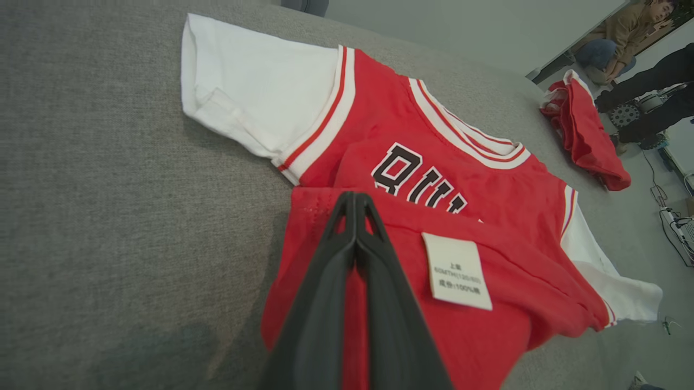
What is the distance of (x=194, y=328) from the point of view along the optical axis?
4.14 inches

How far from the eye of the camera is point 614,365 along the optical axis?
24.4cm

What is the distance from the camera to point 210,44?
0.533 ft

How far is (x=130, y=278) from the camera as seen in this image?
4.03 inches

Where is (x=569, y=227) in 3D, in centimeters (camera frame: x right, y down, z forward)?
(21.4, 4.0, 24.7)

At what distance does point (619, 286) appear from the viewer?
9.13 inches

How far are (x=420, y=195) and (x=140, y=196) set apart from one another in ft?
0.50

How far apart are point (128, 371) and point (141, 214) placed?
0.199 feet

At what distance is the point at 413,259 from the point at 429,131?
14.2cm

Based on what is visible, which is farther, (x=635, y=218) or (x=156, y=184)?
(x=635, y=218)

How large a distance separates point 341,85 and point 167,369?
0.19 metres

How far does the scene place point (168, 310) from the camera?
0.10 metres

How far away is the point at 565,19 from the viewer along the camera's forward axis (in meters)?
0.75

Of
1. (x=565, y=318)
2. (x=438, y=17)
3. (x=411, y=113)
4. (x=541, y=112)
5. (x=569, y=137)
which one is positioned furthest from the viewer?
(x=438, y=17)

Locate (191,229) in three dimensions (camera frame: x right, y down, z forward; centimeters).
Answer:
(-7.1, 2.0, 11.9)

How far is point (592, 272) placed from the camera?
0.23 meters

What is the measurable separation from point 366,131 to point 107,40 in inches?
6.31

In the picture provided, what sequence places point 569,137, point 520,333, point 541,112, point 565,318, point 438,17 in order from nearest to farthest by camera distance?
point 520,333, point 565,318, point 569,137, point 541,112, point 438,17

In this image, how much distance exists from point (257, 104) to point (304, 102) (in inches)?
1.23

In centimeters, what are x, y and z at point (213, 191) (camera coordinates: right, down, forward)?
(-6.7, 0.2, 13.0)

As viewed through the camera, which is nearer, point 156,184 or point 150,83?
point 156,184

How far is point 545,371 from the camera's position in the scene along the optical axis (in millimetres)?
187

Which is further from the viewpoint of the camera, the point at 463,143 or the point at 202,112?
the point at 463,143
